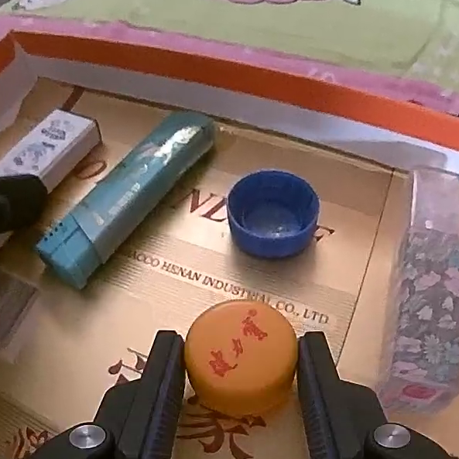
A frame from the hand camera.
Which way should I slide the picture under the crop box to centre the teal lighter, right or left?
right

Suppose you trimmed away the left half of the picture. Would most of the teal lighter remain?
no

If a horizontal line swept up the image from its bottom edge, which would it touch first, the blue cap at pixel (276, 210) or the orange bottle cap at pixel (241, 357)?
the orange bottle cap

